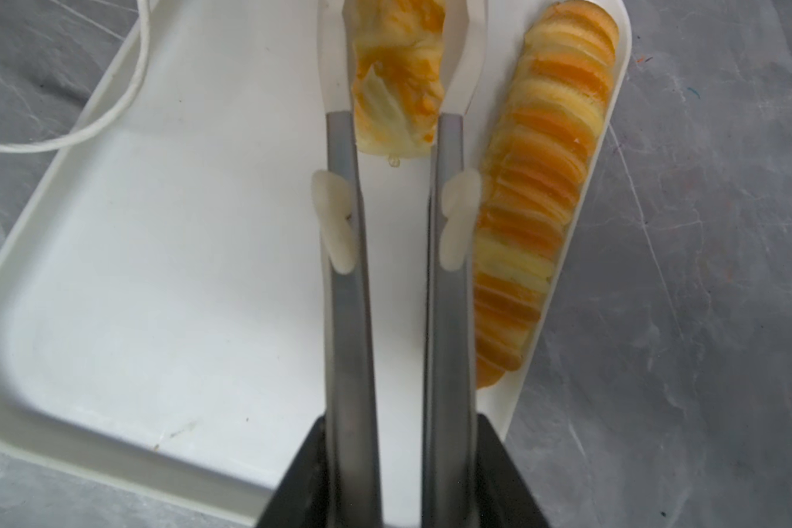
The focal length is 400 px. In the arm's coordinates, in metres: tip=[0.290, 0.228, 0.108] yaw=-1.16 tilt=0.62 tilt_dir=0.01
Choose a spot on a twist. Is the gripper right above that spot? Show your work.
Twist: at (398, 22)
Spot straight below the gripper: (339, 344)
Offset right in the image ~ 0.012 m
Offset up in the image ~ 0.117 m
Image right, in the arm's axes = (cos(yaw), sin(yaw)) = (cos(-1.16), sin(-1.16)) = (0.399, -0.917)
Image up, in the arm's axes = (-sin(yaw), cos(yaw)) = (0.917, 0.399)
Move = offset right * image right + offset up * image up = 0.012 * (0.399, -0.917) + 0.117 * (0.917, 0.399) = (0.112, 0.036) m
Goal = tip + move = (0.290, 0.228) + (0.112, 0.036) = (0.402, 0.264) m
Length of the move = sqrt(0.112**2 + 0.036**2) = 0.118 m
Lined up (within 0.02 m)? 0.118 >= 0.02, so no
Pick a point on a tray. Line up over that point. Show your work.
Tray: at (175, 265)
Spot straight below the gripper: (339, 344)
Offset right in the image ~ -0.070 m
Offset up in the image ~ 0.035 m
Image right, in the arm's axes = (cos(yaw), sin(yaw)) = (cos(-1.16), sin(-1.16)) = (0.399, -0.917)
Image up, in the arm's axes = (-sin(yaw), cos(yaw)) = (0.917, 0.399)
Move = offset right * image right + offset up * image up = -0.070 * (0.399, -0.917) + 0.035 * (0.917, 0.399) = (0.004, 0.078) m
Goal = tip + move = (0.290, 0.228) + (0.004, 0.078) = (0.294, 0.306) m
Length of the move = sqrt(0.004**2 + 0.078**2) = 0.078 m
Lined up before moving (within 0.02 m)? 0.078 >= 0.02, so no
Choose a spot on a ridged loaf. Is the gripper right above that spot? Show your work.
Ridged loaf: at (535, 186)
Spot straight below the gripper: (339, 344)
Offset right in the image ~ 0.087 m
Offset up in the image ~ 0.068 m
Image right, in the arm's axes = (cos(yaw), sin(yaw)) = (cos(-1.16), sin(-1.16)) = (0.399, -0.917)
Image up, in the arm's axes = (-sin(yaw), cos(yaw)) = (0.917, 0.399)
Move = offset right * image right + offset up * image up = 0.087 * (0.399, -0.917) + 0.068 * (0.917, 0.399) = (0.097, -0.053) m
Goal = tip + move = (0.290, 0.228) + (0.097, -0.053) = (0.387, 0.175) m
Length of the move = sqrt(0.097**2 + (-0.053)**2) = 0.111 m
Lined up (within 0.02 m)? 0.111 >= 0.02, so no
